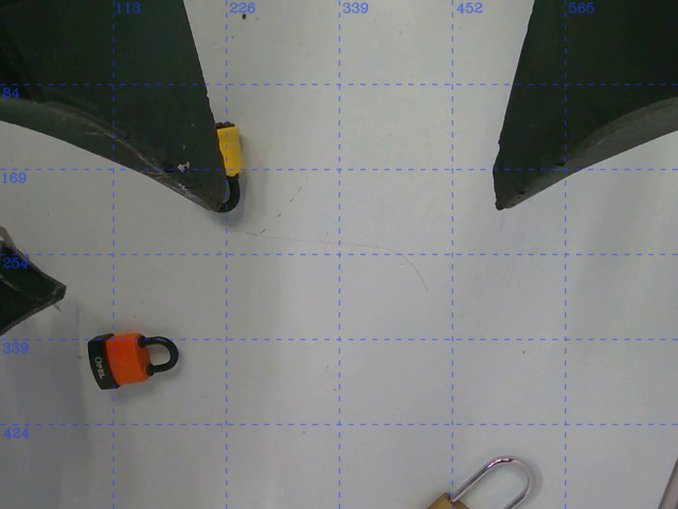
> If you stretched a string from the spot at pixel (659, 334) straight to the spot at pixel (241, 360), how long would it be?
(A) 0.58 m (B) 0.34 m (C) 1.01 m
(B) 0.34 m
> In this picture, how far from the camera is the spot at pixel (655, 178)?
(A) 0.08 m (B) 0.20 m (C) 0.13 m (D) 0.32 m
(D) 0.32 m
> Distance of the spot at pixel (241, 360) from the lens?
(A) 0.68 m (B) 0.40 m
(B) 0.40 m
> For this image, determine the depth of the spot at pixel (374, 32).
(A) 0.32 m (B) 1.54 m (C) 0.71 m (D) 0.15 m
(A) 0.32 m
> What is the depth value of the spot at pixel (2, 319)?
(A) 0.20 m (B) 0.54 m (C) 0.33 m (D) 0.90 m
(C) 0.33 m
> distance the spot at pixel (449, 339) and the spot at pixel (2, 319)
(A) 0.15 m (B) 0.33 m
(B) 0.33 m
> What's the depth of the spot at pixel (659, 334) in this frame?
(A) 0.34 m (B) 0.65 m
(A) 0.34 m
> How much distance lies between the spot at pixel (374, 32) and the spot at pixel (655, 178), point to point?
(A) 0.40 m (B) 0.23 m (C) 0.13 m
(B) 0.23 m
